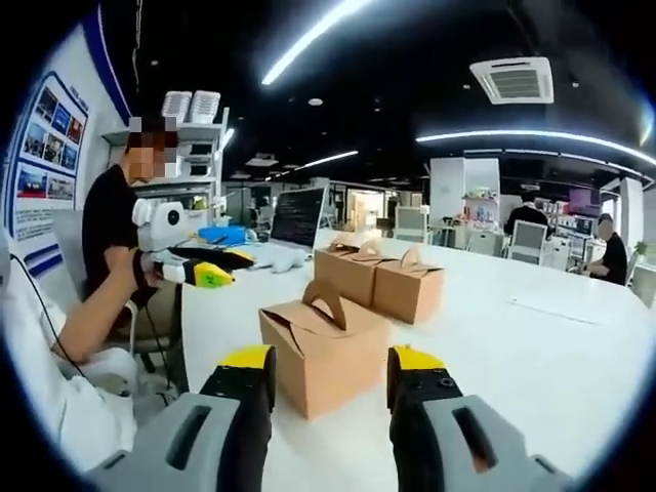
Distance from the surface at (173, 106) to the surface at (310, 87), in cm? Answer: 194.2
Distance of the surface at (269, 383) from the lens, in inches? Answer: 3.1
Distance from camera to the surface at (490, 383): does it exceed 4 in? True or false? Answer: true
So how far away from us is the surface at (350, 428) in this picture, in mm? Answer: 144
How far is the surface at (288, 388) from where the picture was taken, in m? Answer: 0.175
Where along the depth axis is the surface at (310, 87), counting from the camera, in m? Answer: 2.529
